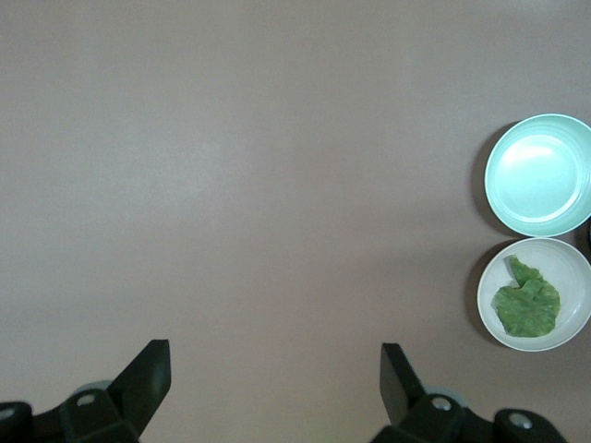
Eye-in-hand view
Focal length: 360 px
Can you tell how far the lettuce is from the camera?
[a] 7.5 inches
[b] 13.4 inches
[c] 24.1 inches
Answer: [c]
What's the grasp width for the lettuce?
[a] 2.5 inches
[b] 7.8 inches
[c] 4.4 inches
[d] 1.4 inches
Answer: [c]
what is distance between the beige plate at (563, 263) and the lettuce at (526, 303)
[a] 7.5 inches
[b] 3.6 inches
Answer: [b]
